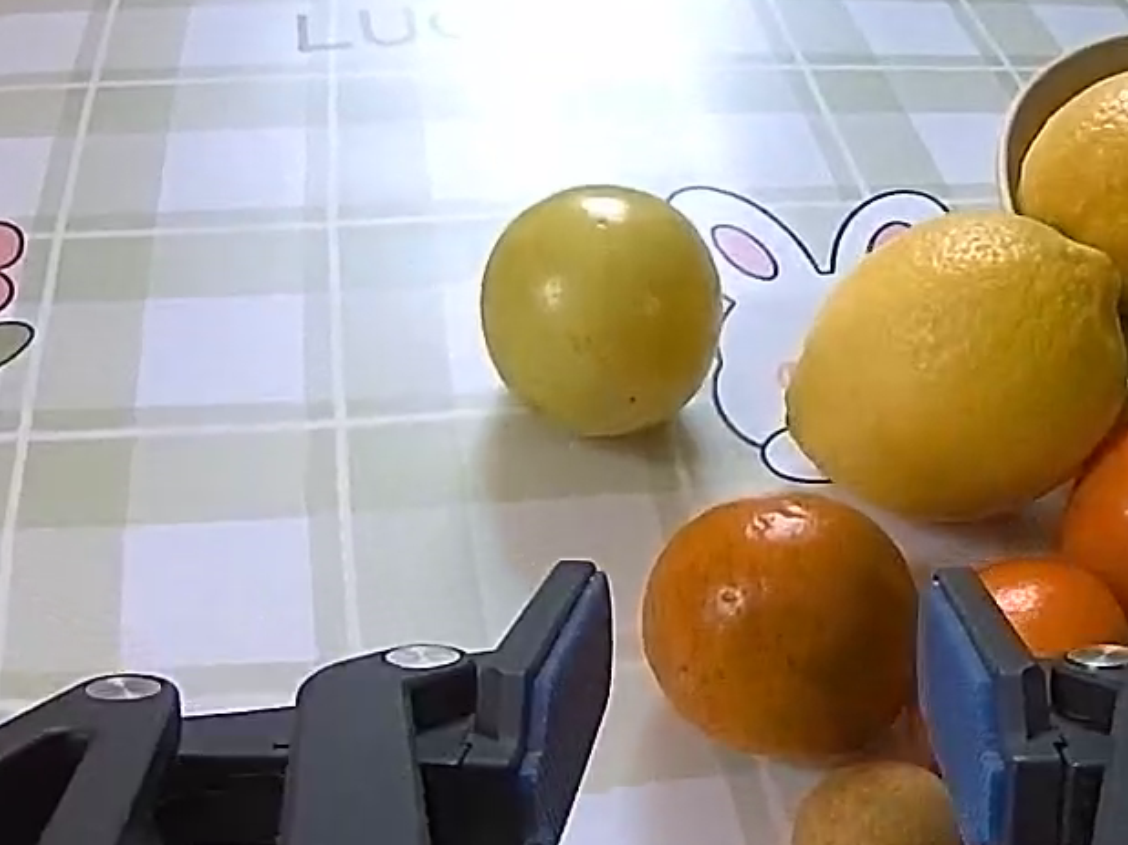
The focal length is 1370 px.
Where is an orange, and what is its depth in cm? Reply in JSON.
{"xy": [780, 610], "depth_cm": 19.7}
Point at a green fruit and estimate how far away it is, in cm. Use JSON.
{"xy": [597, 289], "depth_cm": 24.2}
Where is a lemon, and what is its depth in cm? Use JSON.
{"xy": [962, 364], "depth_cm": 22.8}
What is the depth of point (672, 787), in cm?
21.1
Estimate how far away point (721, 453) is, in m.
0.267
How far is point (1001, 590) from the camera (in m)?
0.211
